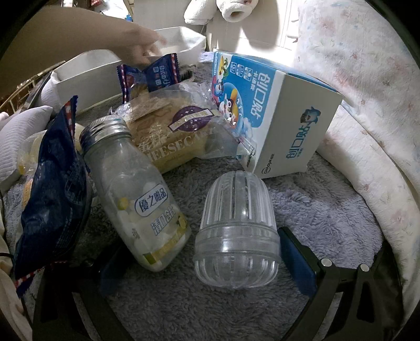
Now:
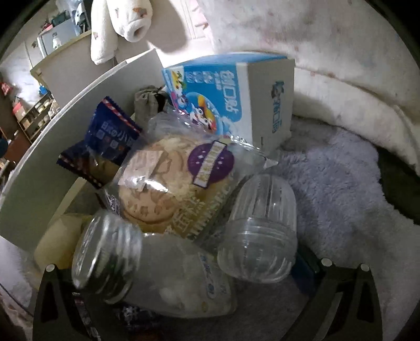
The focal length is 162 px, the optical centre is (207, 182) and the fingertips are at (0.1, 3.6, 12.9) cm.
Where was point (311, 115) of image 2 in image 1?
[341, 168]
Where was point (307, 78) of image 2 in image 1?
[358, 133]
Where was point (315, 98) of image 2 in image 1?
[354, 155]
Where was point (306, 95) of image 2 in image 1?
[348, 147]
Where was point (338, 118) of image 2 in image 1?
[364, 187]
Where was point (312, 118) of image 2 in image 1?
[341, 173]
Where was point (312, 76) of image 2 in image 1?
[363, 134]
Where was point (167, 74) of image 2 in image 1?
[217, 57]
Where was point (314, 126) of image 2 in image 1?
[337, 180]
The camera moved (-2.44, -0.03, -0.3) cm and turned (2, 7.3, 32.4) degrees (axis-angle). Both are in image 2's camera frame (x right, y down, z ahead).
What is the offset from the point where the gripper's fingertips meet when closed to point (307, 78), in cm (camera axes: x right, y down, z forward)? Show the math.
Match in image 1: (358, 133)
Lens distortion: significant, but it mostly cancels in the depth
Corrected for the turn = (358, 133) rotated by (-2, -7.3, -32.4) degrees = (281, 82)
Shift in x = 281 − 307 = -26 px
Pixels from centre = 281 − 207 = 74 px
Depth = (focal length × move right − pixels from centre × move ahead) / shift = (162 × (-2.44) − 74 × (-0.3)) / (-26) = (-395.28 − (-22.2)) / (-26) = -373.08 / (-26) = 14.3 cm
Right of the camera ≈ 12.6 cm
Down from the camera ≈ -13.3 cm
Offset = (right, down, depth) − fingertips = (12.6, -13.3, 14.3) − (0.1, 3.6, 12.9) = (12.5, -16.9, 1.4) cm
Between the fingers? no
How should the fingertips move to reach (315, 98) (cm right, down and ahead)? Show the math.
Match in image 1: (354, 155)
Lens distortion: significant, but it mostly cancels in the depth
Corrected for the turn = (354, 155) rotated by (-2, -7.3, -32.4) degrees = (289, 101)
Shift in x = 289 − 315 = -26 px
Pixels from centre = 289 − 207 = 82 px
Depth = (focal length × move right − pixels from centre × move ahead) / shift = (162 × (-2.44) − 82 × (-0.3)) / (-26) = (-395.28 − (-24.6)) / (-26) = -370.68 / (-26) = 14.3 cm
Right of the camera ≈ 13.0 cm
Down from the camera ≈ -10.2 cm
Offset = (right, down, depth) − fingertips = (13.0, -10.2, 14.3) − (0.1, 3.6, 12.9) = (12.9, -13.8, 1.4) cm
Between the fingers? no
